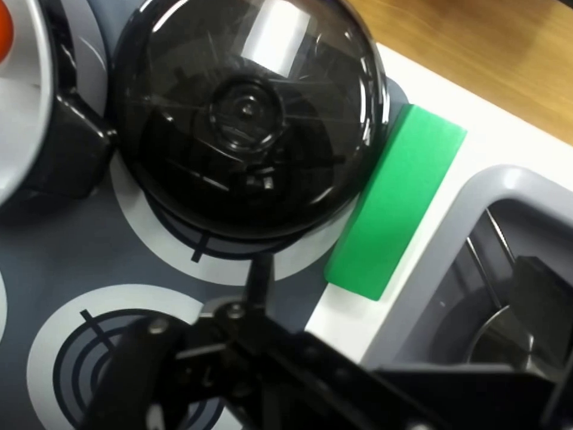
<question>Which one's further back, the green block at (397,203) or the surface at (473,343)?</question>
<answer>surface at (473,343)</answer>
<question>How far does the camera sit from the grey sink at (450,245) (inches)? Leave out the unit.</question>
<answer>8.5</answer>
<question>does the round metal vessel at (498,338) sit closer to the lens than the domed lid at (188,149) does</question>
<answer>no</answer>
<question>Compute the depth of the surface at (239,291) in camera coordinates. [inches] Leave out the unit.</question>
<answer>8.9</answer>
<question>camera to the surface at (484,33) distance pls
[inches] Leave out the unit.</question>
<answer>26.3</answer>
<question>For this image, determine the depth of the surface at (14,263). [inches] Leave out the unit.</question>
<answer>8.8</answer>
